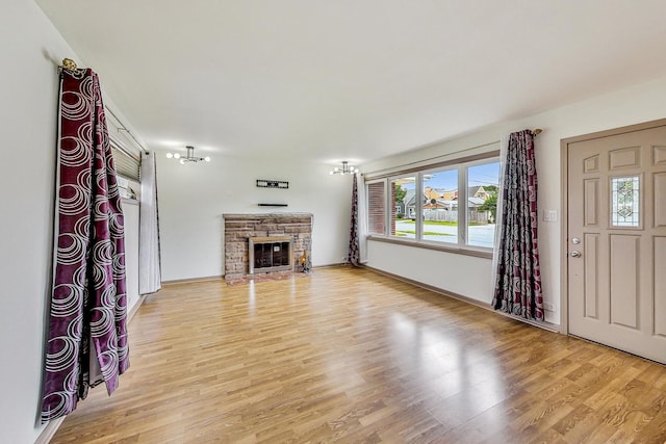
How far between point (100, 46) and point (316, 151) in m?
3.36

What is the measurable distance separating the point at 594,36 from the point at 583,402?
2.44 meters

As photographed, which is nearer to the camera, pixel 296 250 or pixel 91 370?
pixel 91 370

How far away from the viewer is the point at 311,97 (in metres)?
2.67

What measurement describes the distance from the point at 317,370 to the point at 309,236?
412cm

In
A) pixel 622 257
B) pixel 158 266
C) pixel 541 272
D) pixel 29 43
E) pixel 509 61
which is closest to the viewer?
pixel 29 43

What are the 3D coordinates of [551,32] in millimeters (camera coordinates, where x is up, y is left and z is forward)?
(1184, -1363, 1719)

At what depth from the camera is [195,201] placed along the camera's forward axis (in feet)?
17.2

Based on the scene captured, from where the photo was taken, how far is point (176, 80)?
2.35 metres

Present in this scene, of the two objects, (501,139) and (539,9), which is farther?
(501,139)

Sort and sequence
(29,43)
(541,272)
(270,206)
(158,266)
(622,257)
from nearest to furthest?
(29,43) → (622,257) → (541,272) → (158,266) → (270,206)

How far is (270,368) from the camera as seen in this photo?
2338 millimetres

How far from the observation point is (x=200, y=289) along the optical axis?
15.5 feet

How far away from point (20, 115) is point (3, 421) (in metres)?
1.40

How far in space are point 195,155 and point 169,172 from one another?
0.55m

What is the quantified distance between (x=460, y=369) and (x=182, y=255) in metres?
4.86

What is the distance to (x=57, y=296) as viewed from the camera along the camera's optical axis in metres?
1.50

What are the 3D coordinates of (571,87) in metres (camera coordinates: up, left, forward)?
(1.21, -2.16, 2.49)

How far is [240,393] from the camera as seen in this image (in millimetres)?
2021

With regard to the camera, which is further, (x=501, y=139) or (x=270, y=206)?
(x=270, y=206)

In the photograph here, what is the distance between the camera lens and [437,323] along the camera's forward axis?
326 centimetres

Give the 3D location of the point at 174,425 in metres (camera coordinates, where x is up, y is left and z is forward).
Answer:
(-1.27, 0.99, 1.71)

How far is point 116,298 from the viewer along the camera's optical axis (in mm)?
1896
